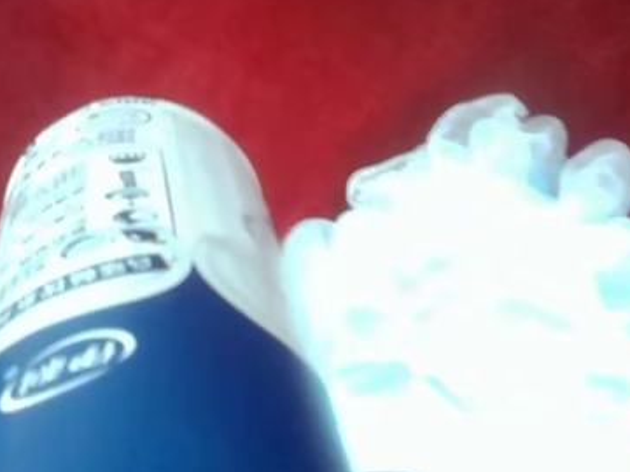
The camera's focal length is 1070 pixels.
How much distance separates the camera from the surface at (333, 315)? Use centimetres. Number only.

35.4

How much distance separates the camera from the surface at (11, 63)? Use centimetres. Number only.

58.6

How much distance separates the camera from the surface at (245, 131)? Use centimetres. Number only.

49.9

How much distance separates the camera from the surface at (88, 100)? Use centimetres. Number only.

55.1

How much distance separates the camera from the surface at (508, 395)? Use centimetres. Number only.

31.5

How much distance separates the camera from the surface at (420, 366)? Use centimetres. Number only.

31.9

